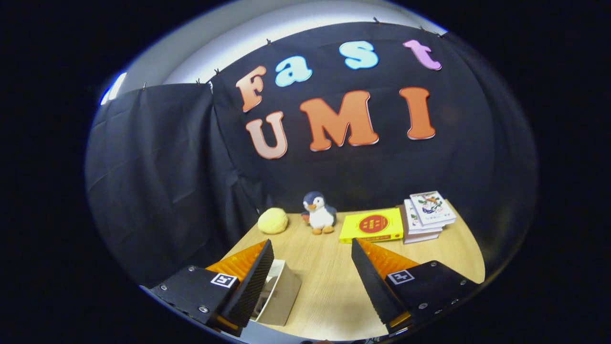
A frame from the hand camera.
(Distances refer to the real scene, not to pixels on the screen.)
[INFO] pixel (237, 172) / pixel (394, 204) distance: 1137 mm.
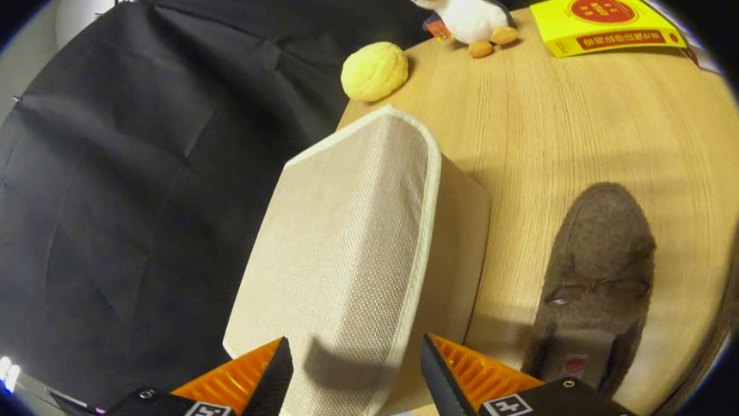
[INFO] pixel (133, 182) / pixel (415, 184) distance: 903 mm.
